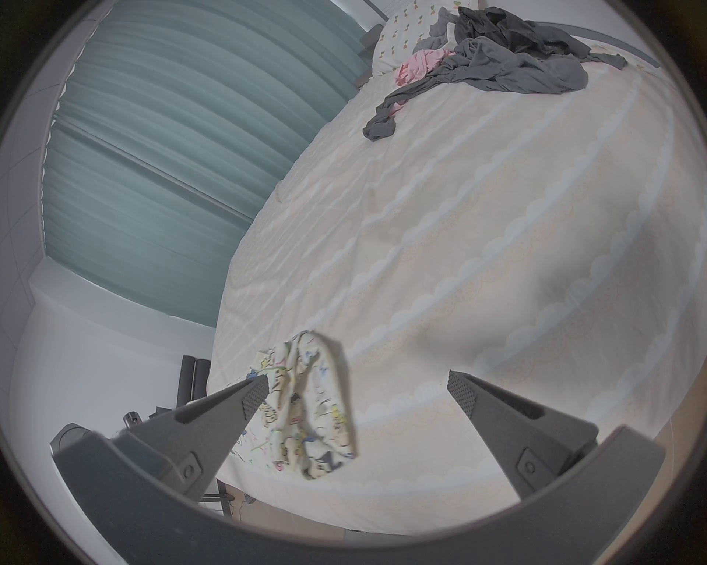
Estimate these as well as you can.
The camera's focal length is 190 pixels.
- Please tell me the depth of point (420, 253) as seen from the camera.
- 203 millimeters.
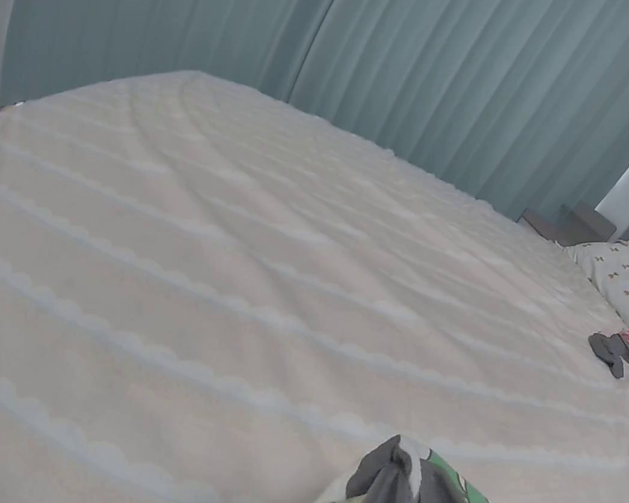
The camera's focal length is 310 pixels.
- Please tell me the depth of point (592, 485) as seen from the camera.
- 181 millimeters.
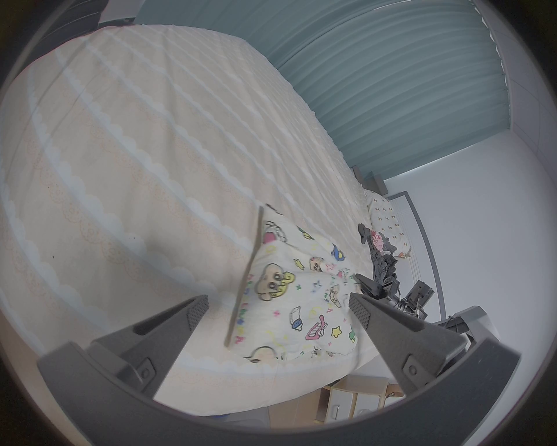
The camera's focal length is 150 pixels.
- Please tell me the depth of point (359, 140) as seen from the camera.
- 1321 millimeters.
